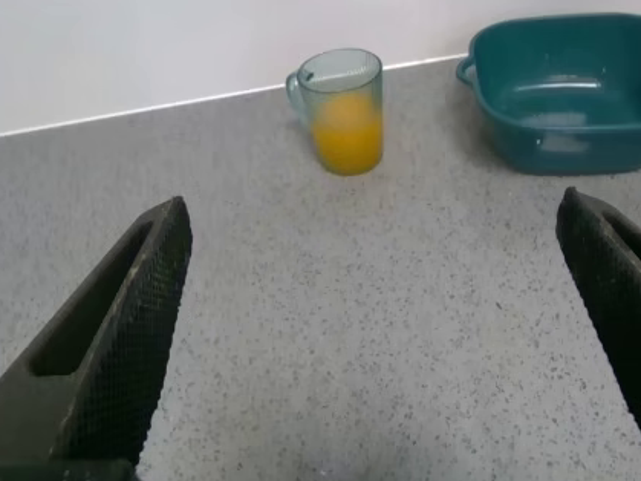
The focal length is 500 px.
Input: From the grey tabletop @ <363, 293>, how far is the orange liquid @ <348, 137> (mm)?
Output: 162 millimetres
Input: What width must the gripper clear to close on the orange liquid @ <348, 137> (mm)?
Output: 71 millimetres
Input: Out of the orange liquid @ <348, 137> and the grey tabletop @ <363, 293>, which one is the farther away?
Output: the orange liquid
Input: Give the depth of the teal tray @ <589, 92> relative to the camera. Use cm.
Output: 56.6 centimetres
